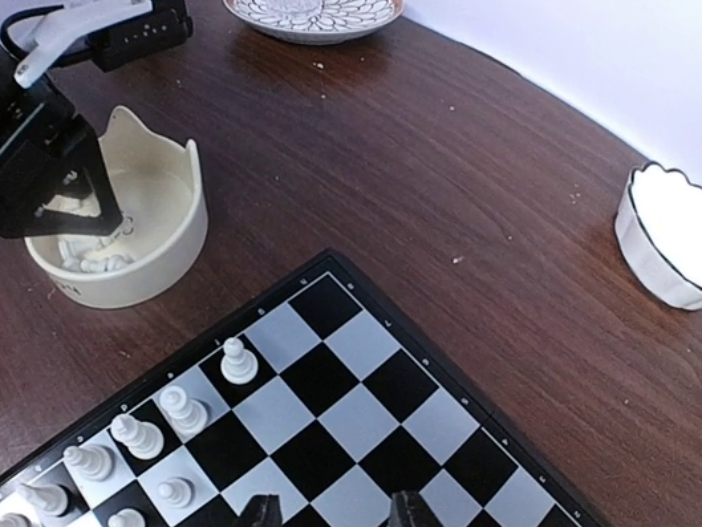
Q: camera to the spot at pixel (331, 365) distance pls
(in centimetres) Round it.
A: 24 cm
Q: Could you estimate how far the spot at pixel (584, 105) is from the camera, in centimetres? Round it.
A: 46 cm
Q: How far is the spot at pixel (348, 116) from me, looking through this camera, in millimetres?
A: 385 mm
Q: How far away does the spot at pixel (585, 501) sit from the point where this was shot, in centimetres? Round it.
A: 22 cm
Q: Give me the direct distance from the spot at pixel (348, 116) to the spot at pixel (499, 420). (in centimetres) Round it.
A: 28 cm
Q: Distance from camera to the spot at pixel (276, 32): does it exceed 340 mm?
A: yep
